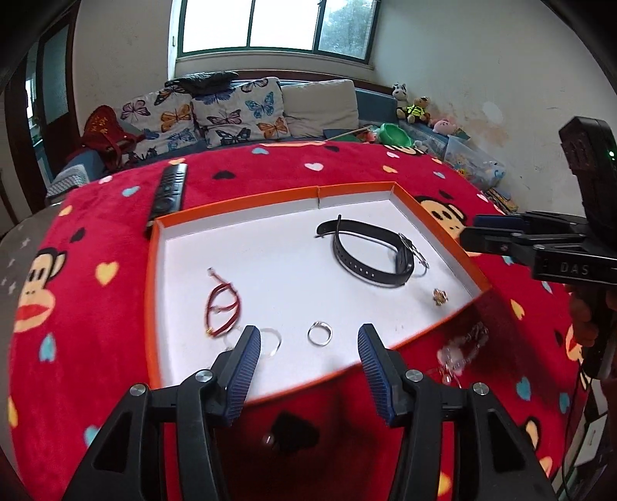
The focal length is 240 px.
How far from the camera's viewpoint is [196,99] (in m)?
1.092

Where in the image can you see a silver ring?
(319,332)

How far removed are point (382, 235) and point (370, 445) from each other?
0.197m

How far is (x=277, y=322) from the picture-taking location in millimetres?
179

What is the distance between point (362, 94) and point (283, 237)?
192.0 centimetres

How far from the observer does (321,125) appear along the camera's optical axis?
4.842ft

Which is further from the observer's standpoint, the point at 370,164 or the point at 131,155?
the point at 131,155

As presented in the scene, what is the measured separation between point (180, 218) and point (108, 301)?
0.114 meters

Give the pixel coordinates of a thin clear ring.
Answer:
(271,341)

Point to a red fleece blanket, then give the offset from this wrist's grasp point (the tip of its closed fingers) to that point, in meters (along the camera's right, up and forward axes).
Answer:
(269, 181), offset (-0.055, 0.156, 0.183)

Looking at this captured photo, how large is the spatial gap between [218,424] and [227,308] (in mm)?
124

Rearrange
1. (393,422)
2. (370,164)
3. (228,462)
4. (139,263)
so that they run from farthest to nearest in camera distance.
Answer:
1. (370,164)
2. (139,263)
3. (228,462)
4. (393,422)

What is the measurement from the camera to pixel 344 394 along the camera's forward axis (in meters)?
0.148

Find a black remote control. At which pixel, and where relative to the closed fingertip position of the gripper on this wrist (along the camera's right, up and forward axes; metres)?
(169,191), offset (-0.180, 0.134, 0.127)

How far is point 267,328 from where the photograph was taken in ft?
0.575

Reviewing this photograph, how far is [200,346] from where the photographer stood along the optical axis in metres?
0.157

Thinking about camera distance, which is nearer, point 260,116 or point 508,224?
point 508,224

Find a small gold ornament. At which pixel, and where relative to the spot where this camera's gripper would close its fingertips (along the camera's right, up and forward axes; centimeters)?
[440,296], offset (13.1, 0.7, 8.0)

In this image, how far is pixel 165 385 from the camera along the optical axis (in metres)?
0.124

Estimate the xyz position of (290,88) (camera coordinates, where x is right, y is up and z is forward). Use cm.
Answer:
(-12.3, 122.7, 127.8)

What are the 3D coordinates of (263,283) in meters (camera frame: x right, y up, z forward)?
(-0.039, -0.013, 0.201)

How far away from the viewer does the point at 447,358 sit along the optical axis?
16.8 centimetres

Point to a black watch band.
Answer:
(366, 254)
